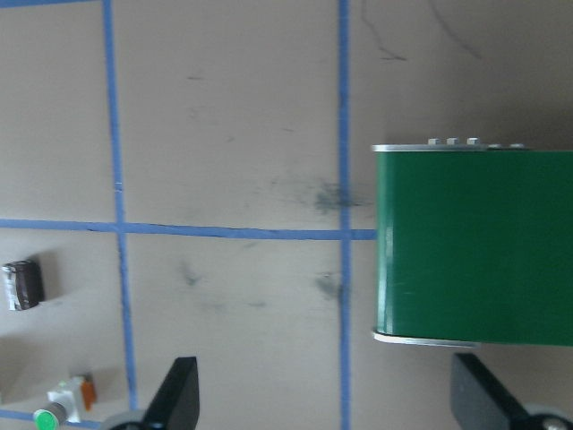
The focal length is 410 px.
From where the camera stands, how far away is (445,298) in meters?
0.334

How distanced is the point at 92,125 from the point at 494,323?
1.410 feet

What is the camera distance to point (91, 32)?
42.6 cm

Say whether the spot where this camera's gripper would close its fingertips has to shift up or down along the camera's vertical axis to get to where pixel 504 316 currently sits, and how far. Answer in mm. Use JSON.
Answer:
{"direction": "down", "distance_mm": 23}

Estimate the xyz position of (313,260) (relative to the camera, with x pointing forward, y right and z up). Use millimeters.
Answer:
(420, 24, -47)

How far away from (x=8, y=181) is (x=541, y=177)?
1.744 ft

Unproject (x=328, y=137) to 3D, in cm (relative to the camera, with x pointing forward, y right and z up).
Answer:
(40.2, 3.7, 7.4)

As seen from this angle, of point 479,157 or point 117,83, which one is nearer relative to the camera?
point 479,157

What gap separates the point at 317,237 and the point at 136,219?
19.6cm

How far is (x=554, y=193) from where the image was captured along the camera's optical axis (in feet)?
1.027

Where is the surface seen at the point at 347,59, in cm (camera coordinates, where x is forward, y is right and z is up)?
(38.9, 5.4, 14.5)

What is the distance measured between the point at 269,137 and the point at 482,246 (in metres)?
0.217

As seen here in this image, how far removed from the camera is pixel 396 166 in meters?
0.326

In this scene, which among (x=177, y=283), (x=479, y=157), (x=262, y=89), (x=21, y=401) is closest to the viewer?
(x=479, y=157)

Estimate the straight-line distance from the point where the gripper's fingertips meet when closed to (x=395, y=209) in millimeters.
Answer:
196

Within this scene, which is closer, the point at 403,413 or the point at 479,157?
the point at 479,157

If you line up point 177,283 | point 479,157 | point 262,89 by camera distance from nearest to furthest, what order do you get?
point 479,157 → point 262,89 → point 177,283

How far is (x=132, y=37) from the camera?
0.420m

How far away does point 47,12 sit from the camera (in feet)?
1.414

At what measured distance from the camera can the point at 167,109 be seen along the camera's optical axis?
0.424 m

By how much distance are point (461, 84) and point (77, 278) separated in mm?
450

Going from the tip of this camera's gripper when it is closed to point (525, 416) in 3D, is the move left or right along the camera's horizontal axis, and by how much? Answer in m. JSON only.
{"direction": "right", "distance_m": 0.052}

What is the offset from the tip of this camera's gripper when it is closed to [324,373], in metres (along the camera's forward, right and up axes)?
(0.275, 0.024, -0.108)

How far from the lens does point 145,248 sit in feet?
1.477

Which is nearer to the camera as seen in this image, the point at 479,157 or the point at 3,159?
the point at 479,157

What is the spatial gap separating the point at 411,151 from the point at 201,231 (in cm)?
22.9

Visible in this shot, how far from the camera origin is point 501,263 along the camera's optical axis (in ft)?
1.066
